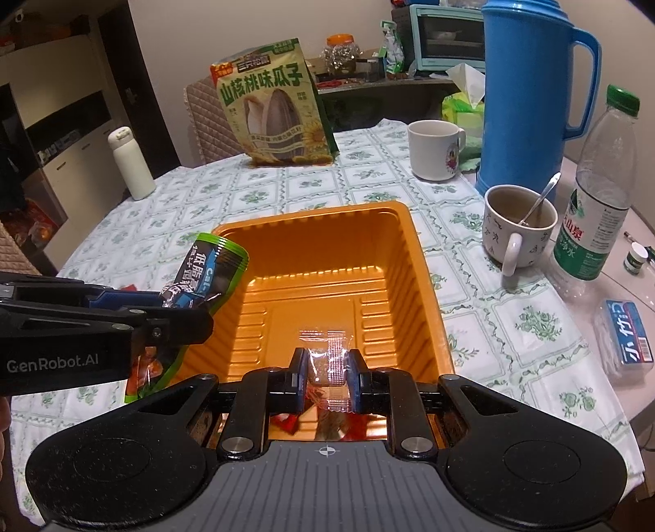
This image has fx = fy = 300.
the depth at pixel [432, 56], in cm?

90.1 centimeters

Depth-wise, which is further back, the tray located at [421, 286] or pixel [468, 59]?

pixel [468, 59]

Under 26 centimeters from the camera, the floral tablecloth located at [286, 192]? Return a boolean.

false

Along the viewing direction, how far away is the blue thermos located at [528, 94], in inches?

10.0 inches

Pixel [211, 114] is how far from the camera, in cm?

107.7 centimeters

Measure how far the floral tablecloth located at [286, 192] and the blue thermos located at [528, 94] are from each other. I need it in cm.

39.9 centimeters

